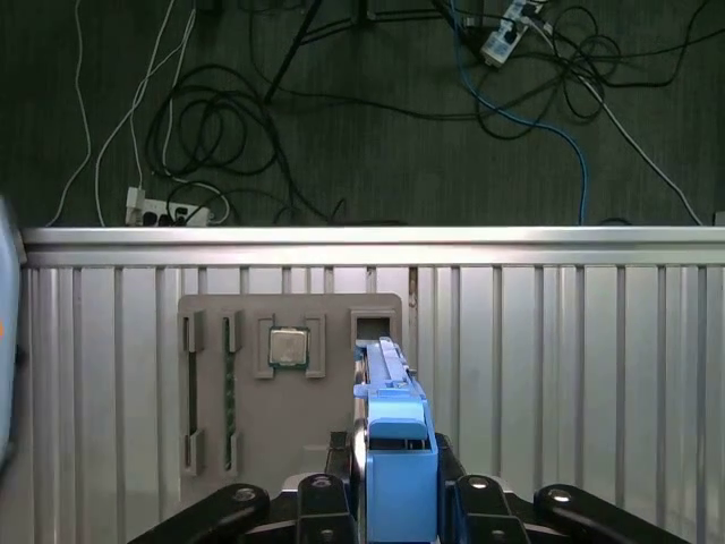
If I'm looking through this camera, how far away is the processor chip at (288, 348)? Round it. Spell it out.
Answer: Forty centimetres.
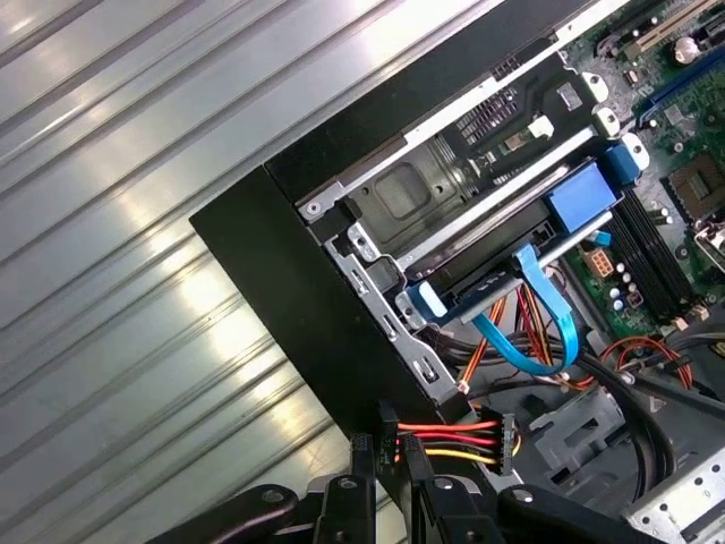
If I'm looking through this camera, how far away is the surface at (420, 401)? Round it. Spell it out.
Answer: Eighteen centimetres.
